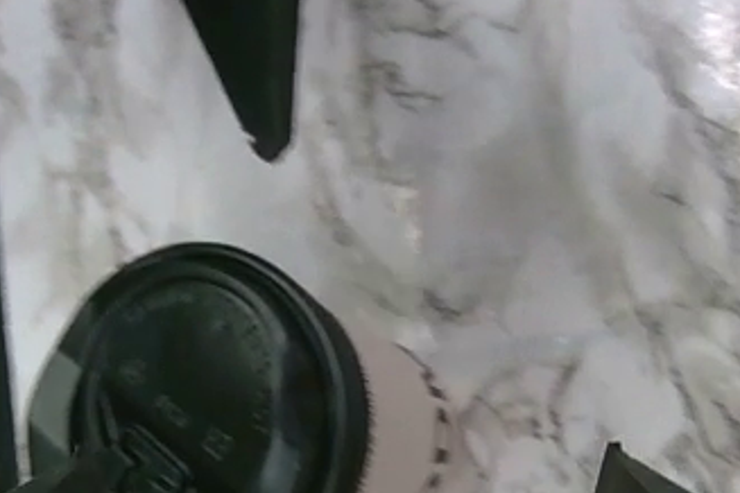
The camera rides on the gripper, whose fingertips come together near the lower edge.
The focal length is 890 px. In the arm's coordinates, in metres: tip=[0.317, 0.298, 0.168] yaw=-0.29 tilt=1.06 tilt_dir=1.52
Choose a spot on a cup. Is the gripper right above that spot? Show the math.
Cup: pixel (265, 430)
Going straight down, the gripper lands at: (547, 487)
Gap right in the picture ~ -0.036 m
Gap up in the picture ~ 0.012 m
Picture right, in the arm's axes = (cos(yaw), sin(yaw)) = (cos(-0.29), sin(-0.29)) = (0.958, -0.286)
Picture up, in the arm's axes = (-sin(yaw), cos(yaw)) = (0.286, 0.958)
Move = gap right * picture right + gap up * picture up = -0.036 * (0.958, -0.286) + 0.012 * (0.286, 0.958) = (-0.031, 0.022) m
Goal = tip + move = (0.317, 0.298) + (-0.031, 0.022) = (0.286, 0.320) m
Length of the move = sqrt((-0.031)**2 + 0.022**2) = 0.038 m
Lined up (within 0.02 m)? 0.038 >= 0.02, so no
